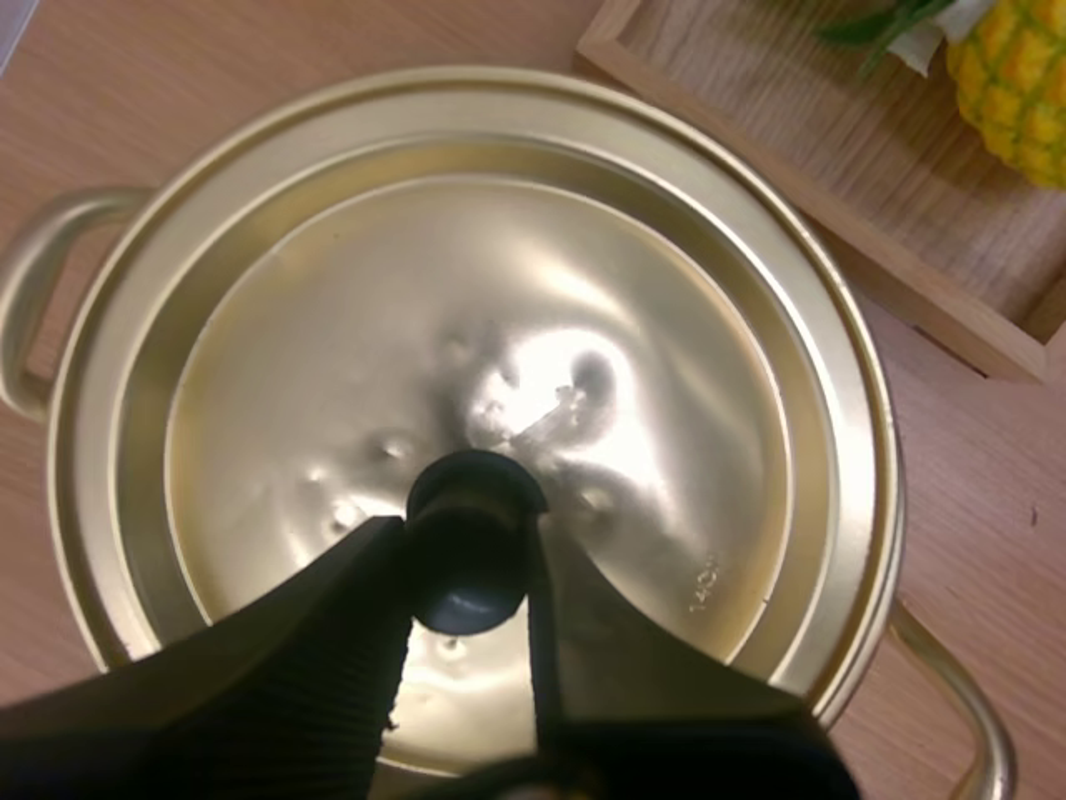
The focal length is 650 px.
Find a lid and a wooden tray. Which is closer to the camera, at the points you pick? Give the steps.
Lid: at (423, 265), depth: about 13.6 cm
Wooden tray: at (930, 225), depth: about 19.1 cm
Compare the depths: 13.6 < 19.1
Closer to the camera: lid
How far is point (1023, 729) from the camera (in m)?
0.214
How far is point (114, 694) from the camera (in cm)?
6.3
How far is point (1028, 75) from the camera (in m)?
0.147
